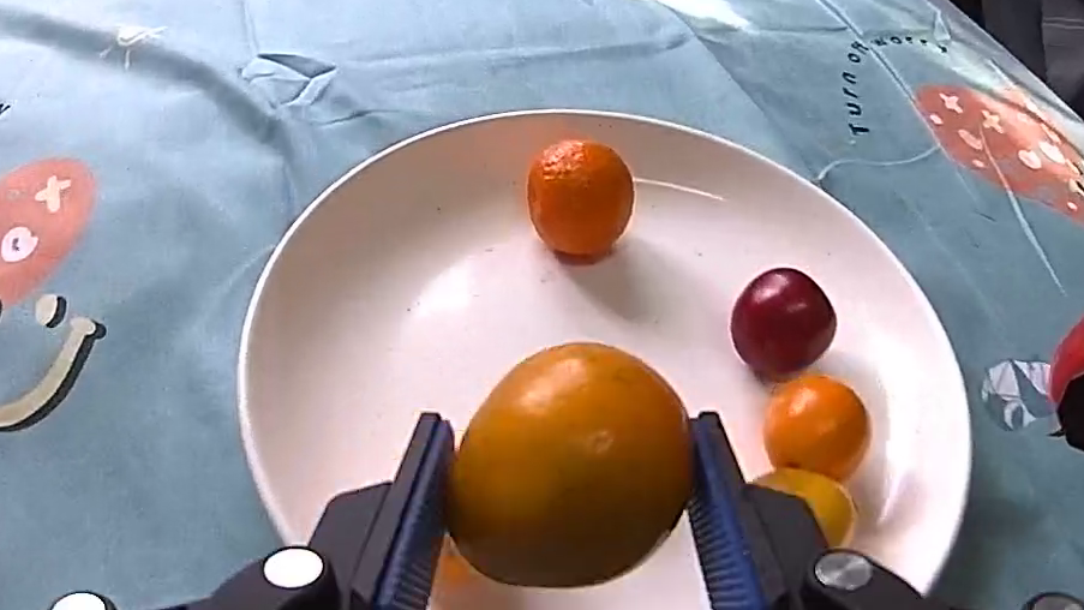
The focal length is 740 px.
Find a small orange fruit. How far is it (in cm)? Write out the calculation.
Pixel: (575, 181)
Endpoints: (580, 139), (580, 258)
Size in the image = 258 − 139 = 119 px
Physical size ≈ 4.7 cm
Depth = focal length × physical size / size in the image = 740 × 4.7 / 119 = 29.2 cm
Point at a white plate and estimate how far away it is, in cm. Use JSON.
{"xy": [415, 279], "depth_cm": 28.1}
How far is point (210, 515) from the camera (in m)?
0.203
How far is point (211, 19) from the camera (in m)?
0.382
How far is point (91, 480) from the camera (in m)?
0.199
